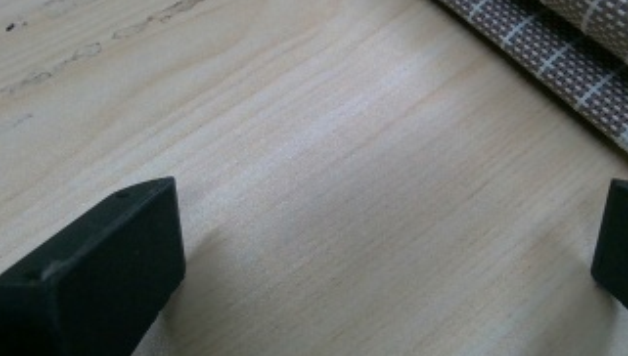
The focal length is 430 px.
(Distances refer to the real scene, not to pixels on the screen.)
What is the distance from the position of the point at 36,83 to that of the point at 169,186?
73 mm

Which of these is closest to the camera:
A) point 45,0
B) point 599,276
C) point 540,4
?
point 599,276

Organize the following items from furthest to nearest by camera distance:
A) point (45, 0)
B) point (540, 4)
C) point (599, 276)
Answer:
point (45, 0), point (540, 4), point (599, 276)

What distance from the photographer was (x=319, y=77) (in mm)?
120

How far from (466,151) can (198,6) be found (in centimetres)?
9.3

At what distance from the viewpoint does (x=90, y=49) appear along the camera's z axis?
0.13m

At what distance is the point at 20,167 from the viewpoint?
0.379 ft

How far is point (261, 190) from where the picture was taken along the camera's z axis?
107mm

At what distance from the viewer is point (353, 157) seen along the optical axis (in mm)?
109

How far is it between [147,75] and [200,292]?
0.07 metres

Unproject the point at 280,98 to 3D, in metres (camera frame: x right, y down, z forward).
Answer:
(-0.009, -0.022, 0.118)

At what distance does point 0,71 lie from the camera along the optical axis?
12.9cm

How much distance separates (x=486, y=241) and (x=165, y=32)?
0.359ft

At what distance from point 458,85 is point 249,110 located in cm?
5.8

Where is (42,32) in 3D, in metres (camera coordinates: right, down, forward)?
(-0.082, -0.045, 0.135)

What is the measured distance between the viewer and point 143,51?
129 millimetres

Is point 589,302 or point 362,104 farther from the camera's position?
point 362,104

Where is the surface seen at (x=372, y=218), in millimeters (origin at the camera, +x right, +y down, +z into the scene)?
(14, 10, 102)

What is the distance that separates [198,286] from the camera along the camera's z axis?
0.324ft

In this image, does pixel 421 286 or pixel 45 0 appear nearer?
pixel 421 286

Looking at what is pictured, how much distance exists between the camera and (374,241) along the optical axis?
9.9cm

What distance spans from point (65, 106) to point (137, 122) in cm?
2.2

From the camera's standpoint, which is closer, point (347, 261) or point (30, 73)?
point (347, 261)
